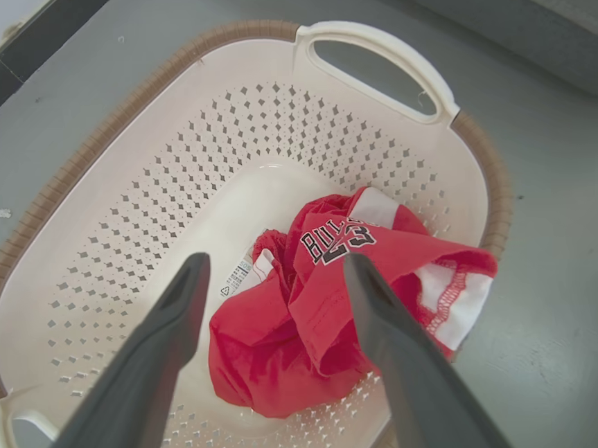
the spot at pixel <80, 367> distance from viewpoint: 0.228 meters
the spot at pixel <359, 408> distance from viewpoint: 0.197 meters
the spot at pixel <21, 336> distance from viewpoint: 0.199 meters
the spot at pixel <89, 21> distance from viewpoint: 0.414 meters
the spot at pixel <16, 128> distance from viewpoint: 0.370 meters
